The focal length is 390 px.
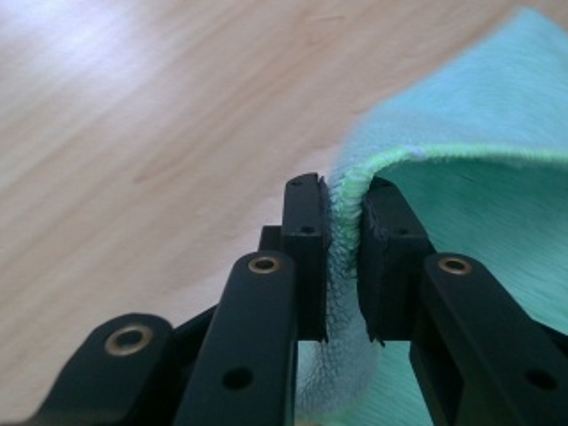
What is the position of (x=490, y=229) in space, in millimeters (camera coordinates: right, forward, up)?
(94, 168, -8)

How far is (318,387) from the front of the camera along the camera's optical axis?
0.404 ft

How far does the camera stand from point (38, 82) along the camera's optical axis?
0.741 ft

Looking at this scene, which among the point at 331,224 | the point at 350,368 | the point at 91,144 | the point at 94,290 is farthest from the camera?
the point at 91,144

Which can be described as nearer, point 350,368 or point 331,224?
point 331,224

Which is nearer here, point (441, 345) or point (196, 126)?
point (441, 345)

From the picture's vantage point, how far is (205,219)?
18.2cm

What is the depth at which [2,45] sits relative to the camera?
0.241 meters

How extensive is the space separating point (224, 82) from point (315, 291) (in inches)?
6.48

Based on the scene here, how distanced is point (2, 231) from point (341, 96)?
7.00 inches

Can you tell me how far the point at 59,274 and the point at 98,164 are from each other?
0.057m

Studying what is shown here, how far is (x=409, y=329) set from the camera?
0.083 m

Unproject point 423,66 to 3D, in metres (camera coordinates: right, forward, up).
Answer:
(0.079, 0.213, 0.083)

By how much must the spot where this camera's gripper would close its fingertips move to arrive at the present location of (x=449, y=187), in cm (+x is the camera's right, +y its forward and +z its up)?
(5.8, 6.2, 1.4)

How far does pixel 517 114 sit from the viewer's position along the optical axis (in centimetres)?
18.8

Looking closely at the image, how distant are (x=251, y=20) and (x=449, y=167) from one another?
151mm

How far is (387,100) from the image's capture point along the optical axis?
204 mm

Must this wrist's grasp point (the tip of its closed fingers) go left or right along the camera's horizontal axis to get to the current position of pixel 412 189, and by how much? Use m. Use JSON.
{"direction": "right", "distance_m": 0.039}

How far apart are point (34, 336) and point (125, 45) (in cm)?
16.5

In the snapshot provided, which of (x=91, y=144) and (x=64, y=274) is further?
(x=91, y=144)

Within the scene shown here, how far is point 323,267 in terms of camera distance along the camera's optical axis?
8.5cm

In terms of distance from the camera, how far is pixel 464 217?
170 millimetres

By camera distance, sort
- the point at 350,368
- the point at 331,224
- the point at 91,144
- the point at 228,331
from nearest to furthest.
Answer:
the point at 228,331, the point at 331,224, the point at 350,368, the point at 91,144

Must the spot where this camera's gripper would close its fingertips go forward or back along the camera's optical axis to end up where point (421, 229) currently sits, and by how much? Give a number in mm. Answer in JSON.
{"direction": "back", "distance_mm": 29}

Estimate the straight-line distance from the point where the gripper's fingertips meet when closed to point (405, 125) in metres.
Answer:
0.099

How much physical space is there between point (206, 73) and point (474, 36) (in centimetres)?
15.9

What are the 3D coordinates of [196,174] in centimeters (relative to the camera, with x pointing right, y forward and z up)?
(-4.3, 19.3, 1.9)
